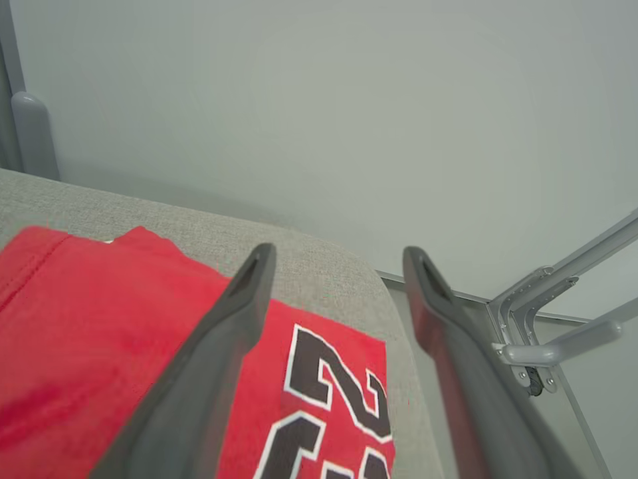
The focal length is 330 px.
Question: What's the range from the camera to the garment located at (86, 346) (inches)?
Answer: 5.5 inches

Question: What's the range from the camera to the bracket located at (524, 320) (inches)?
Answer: 30.9 inches

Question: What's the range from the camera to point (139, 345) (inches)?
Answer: 5.8 inches

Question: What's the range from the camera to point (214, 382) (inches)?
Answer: 2.6 inches

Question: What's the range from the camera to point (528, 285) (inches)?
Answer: 29.8 inches

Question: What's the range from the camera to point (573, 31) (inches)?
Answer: 14.2 inches

